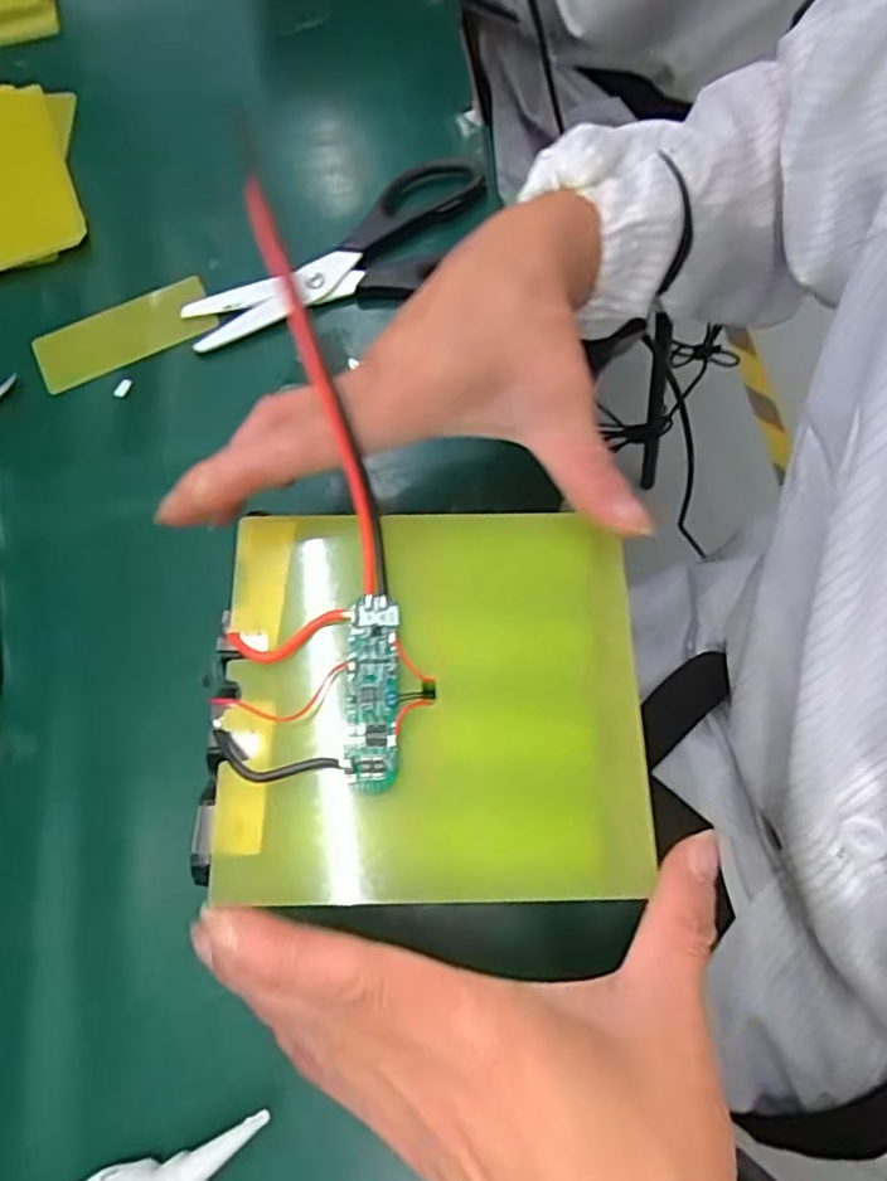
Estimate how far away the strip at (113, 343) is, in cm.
39.8
